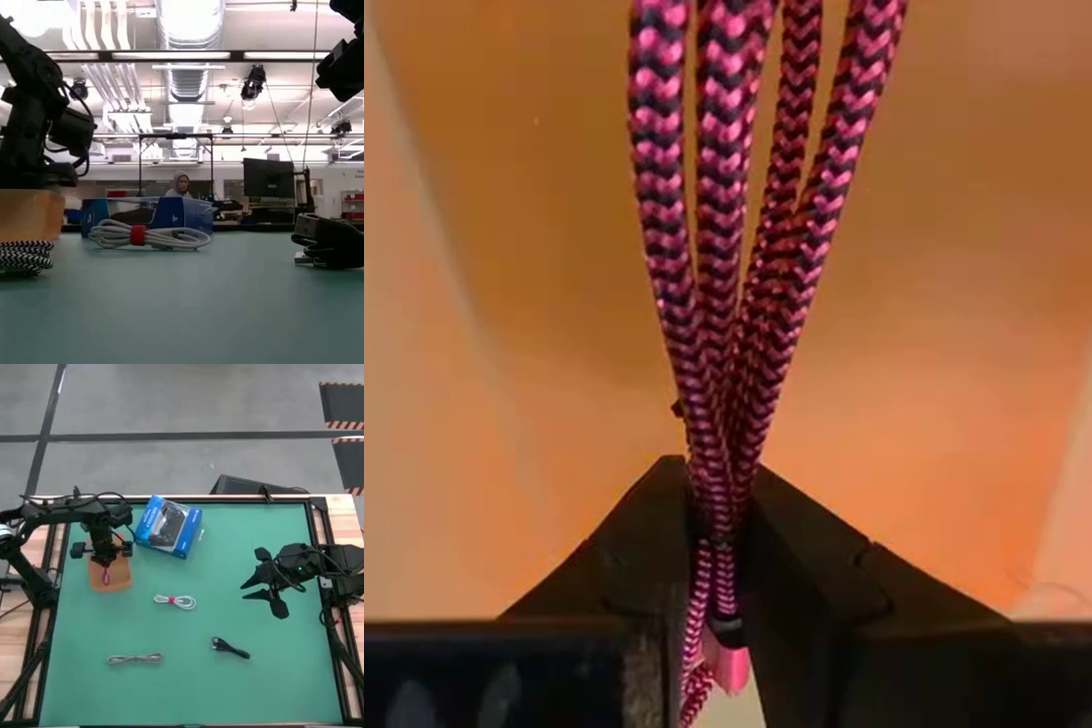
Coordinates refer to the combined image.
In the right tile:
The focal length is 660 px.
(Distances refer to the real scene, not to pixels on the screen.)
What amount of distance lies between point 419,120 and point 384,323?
4.3 centimetres

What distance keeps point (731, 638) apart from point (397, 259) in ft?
0.301

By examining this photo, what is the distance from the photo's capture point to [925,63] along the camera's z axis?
0.335 feet

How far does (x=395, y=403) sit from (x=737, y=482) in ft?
0.288

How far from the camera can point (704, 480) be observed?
87 mm

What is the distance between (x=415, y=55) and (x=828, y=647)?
10.5 cm

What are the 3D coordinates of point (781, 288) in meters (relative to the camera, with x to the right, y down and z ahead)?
(0.006, -0.009, 0.082)

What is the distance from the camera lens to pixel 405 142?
4.29 inches

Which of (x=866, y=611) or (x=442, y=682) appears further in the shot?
(x=866, y=611)

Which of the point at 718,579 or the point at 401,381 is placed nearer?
the point at 718,579

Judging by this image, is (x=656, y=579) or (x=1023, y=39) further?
(x=1023, y=39)

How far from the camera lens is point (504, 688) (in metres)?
0.034

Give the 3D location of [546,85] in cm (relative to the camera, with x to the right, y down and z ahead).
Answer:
(-2.9, -4.5, 10.3)

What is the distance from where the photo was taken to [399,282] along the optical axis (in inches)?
4.83

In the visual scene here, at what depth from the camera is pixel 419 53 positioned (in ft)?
0.332

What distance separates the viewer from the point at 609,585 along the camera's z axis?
6.3 centimetres

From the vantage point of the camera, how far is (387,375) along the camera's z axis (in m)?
0.133

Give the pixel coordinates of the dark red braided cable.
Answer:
(737,225)
